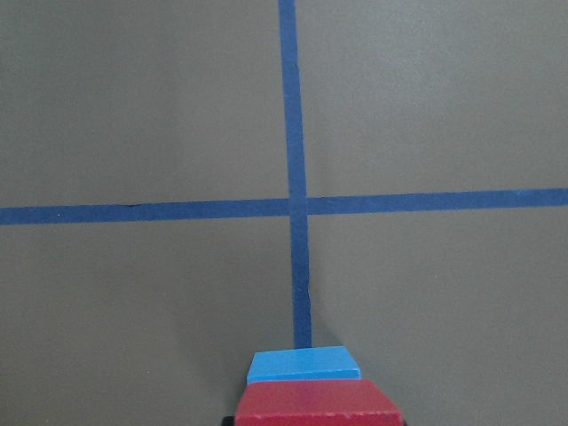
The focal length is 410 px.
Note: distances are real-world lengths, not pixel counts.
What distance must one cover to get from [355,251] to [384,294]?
28 millimetres

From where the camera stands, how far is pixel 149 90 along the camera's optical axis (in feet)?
0.790

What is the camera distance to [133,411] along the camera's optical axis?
0.225m

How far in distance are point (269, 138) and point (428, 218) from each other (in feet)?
0.330

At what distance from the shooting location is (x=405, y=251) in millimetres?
229

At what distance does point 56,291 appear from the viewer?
0.761 feet

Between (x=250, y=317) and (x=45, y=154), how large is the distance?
5.96 inches

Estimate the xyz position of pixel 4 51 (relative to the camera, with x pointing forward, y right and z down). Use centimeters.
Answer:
(24.5, -16.7, -9.8)

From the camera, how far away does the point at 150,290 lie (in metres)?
0.231

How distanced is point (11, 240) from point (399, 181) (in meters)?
0.224

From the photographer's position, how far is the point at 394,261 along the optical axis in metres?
0.229

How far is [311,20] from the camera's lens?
24.2cm

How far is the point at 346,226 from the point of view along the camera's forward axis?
23.1 cm

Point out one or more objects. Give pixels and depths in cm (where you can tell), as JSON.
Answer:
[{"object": "blue block", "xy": [303, 366]}, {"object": "red block", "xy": [318, 403], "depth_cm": 13.8}]

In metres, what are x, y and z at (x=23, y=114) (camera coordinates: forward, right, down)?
(0.241, -0.153, -0.059)
